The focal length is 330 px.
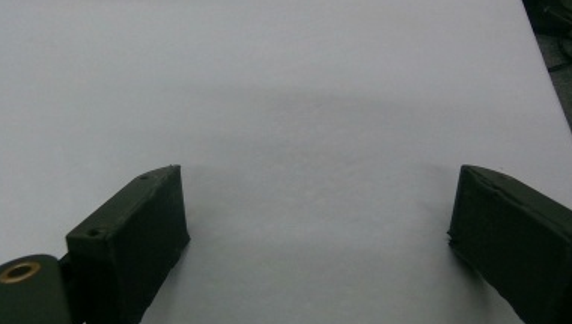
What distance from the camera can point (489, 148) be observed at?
12.7 centimetres

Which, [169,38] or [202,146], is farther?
[169,38]

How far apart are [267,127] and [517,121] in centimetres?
10.3

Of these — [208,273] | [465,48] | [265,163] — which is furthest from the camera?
[465,48]

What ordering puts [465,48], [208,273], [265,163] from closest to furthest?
[208,273], [265,163], [465,48]

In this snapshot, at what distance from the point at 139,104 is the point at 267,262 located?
0.08 metres

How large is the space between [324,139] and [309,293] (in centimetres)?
5.7

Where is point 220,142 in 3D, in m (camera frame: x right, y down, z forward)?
(-0.025, -0.008, 0.128)

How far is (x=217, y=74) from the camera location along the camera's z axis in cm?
14.2

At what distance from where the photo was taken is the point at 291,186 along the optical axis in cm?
12.1

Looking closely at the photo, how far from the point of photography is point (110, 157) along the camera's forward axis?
12.4cm

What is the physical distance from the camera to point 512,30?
0.508 ft

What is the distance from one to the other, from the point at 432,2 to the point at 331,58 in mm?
65

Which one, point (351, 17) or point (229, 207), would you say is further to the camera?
point (351, 17)

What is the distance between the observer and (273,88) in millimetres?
139

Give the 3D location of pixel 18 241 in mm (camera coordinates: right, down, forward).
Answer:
(-89, 27, 110)

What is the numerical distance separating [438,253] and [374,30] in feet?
0.34

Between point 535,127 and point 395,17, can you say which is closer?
point 535,127

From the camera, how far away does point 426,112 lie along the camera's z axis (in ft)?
0.44

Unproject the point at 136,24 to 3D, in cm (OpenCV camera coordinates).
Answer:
(-7.1, -6.5, 15.7)

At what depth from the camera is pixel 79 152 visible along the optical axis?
0.12 metres

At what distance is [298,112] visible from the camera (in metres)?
0.13
